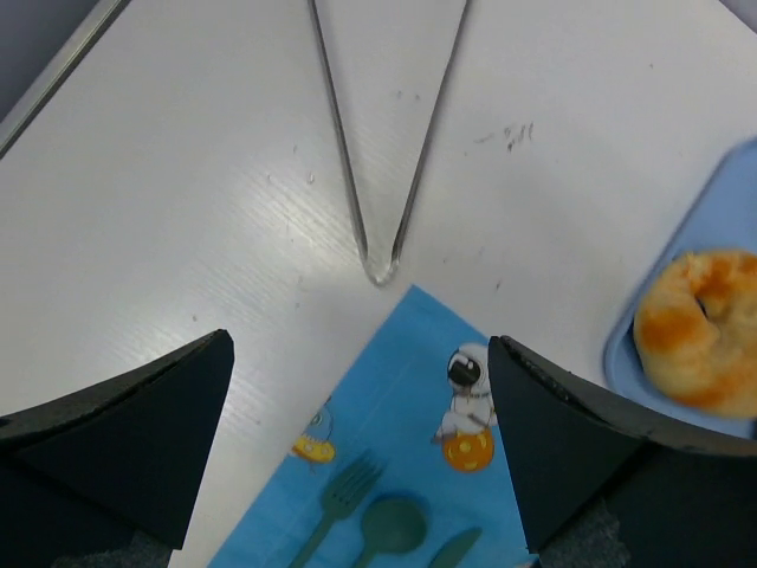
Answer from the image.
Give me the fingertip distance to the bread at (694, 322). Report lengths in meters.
0.242 meters

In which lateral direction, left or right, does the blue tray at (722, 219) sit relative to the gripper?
Right

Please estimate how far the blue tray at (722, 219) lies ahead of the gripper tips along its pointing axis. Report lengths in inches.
6.6 inches

